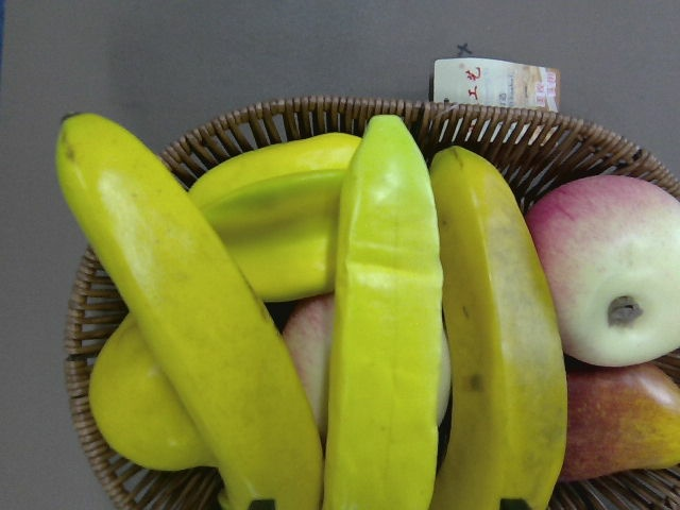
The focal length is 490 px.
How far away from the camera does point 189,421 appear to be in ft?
0.589

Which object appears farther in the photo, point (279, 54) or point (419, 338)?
point (279, 54)

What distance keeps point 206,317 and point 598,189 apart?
168 mm

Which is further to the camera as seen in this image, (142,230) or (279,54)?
(279,54)

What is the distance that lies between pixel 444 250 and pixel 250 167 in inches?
3.42

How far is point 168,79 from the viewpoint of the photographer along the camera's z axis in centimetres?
25.1

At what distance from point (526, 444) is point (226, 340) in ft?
0.364

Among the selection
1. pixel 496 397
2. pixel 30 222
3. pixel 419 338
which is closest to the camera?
pixel 419 338

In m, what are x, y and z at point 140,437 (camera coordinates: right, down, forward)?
(-0.074, 0.068, 0.181)

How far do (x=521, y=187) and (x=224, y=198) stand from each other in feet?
0.507

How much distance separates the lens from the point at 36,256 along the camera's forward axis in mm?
250

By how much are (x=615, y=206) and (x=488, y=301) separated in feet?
0.232

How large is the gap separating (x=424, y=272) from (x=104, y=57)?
203mm

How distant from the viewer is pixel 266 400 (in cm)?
16.1

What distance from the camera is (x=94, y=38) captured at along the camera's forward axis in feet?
0.809

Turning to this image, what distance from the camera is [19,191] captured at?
248 millimetres

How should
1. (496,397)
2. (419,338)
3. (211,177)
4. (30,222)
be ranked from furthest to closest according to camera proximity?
(30,222) > (211,177) > (496,397) > (419,338)

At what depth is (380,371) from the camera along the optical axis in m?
0.150

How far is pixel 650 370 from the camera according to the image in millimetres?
227

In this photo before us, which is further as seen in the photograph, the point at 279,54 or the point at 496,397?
the point at 279,54

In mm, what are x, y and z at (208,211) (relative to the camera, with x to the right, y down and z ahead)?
(-51, -16, 188)

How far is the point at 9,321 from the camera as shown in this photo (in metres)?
0.251

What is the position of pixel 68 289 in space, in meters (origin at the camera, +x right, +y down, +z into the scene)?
(-0.141, 0.019, 0.253)
